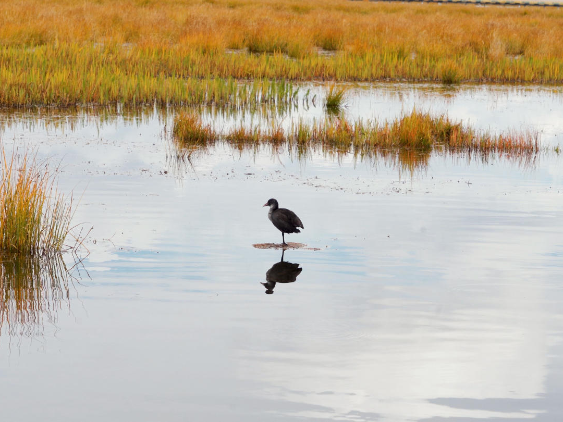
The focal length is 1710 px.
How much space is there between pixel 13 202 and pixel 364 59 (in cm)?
3537

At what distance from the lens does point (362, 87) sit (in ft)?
145

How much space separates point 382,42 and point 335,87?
13.0 metres

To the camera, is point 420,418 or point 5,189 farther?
point 5,189

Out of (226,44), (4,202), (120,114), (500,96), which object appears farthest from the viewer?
(226,44)

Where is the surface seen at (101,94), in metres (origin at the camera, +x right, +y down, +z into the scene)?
(-3.71, -2.40, 35.23)

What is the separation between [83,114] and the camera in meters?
33.3

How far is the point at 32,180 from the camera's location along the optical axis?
15048mm

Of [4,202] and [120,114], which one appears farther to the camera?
[120,114]

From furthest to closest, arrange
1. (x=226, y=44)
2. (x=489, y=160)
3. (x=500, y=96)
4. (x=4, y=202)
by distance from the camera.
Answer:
(x=226, y=44) → (x=500, y=96) → (x=489, y=160) → (x=4, y=202)

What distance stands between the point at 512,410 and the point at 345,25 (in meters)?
58.6

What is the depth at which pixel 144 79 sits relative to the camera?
37.7 metres

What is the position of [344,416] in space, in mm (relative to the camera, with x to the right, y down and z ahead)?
(336, 1099, 9162)

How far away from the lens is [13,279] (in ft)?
45.1

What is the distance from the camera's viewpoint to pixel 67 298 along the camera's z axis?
42.4 ft

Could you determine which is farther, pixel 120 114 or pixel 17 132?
pixel 120 114

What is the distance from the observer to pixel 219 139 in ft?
96.0

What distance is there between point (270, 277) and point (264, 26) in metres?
43.4

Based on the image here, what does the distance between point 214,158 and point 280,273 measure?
1197 centimetres

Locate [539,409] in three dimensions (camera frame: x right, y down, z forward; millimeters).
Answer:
(1432, 1105, 9537)

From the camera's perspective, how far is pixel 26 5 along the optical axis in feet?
211

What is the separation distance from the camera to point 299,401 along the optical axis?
9.45 meters

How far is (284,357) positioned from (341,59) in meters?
38.1
